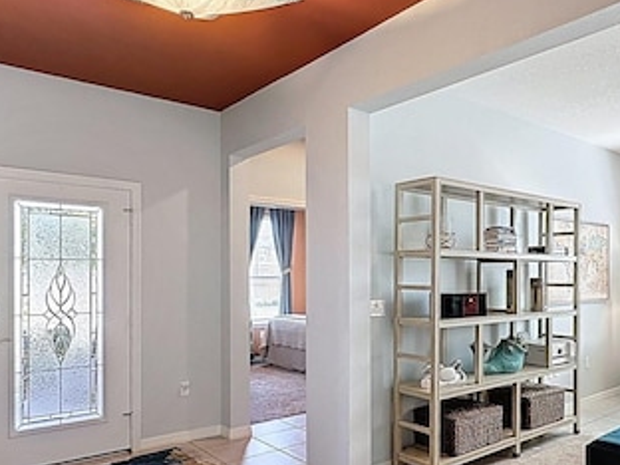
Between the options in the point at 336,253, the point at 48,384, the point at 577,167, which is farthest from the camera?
the point at 577,167

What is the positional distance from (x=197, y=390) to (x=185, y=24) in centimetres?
284

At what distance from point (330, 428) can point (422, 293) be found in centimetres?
118

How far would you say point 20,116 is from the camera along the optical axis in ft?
13.8

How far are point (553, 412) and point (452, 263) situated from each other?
4.95 feet

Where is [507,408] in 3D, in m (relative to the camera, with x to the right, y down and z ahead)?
(1.58, 1.41, 3.93)

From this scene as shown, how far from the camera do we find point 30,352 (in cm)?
409

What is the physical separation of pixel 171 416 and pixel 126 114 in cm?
240

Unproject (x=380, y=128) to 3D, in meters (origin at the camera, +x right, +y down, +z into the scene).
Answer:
(0.53, -0.72, 3.76)

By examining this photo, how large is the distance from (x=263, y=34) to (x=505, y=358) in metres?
2.76

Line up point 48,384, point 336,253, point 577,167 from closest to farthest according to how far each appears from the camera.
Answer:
point 336,253 < point 48,384 < point 577,167

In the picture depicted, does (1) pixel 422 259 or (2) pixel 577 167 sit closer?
(1) pixel 422 259

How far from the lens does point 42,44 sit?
12.3 ft

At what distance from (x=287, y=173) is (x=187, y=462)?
268 centimetres

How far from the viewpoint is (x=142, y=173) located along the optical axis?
4574mm

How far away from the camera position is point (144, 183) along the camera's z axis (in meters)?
4.57

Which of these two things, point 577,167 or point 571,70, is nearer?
point 571,70

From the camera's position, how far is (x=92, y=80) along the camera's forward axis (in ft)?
14.3

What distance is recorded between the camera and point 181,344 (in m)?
4.63

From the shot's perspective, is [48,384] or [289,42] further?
[48,384]

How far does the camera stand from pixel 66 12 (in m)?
3.29

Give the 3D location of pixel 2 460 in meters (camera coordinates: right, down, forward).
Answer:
(-1.97, 1.54, 3.92)

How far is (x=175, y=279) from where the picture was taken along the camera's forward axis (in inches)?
183
